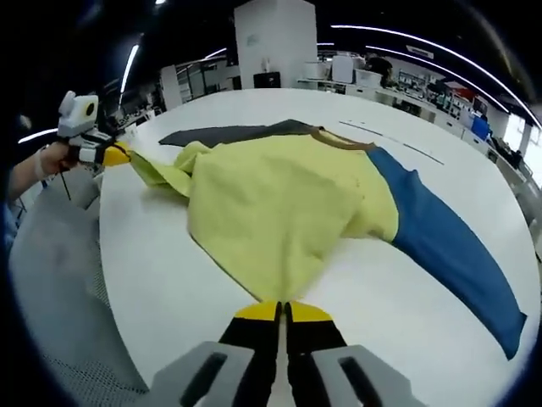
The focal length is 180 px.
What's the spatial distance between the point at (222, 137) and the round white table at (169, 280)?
323 mm
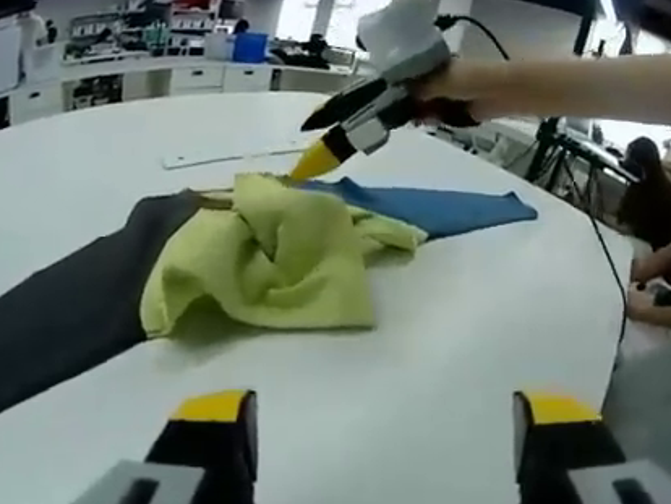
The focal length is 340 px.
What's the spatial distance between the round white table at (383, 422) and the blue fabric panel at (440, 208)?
341 mm
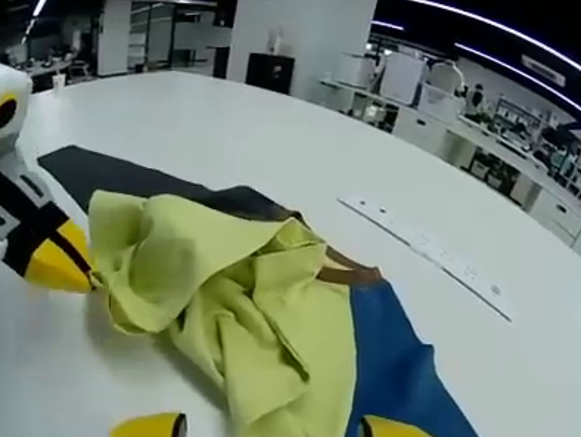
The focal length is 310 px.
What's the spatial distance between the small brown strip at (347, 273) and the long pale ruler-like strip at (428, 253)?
152 mm
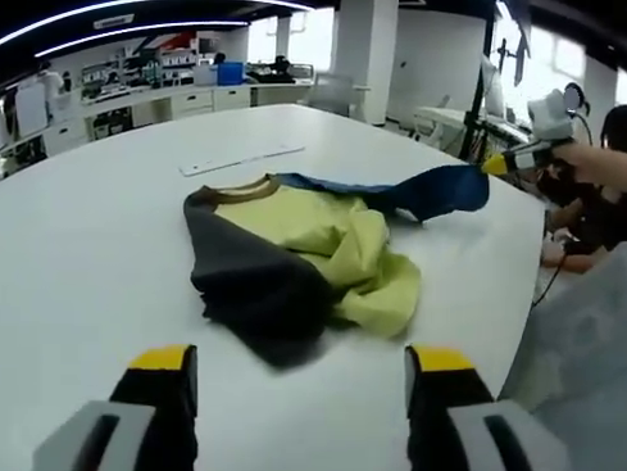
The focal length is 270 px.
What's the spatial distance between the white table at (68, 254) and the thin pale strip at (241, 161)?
388 mm
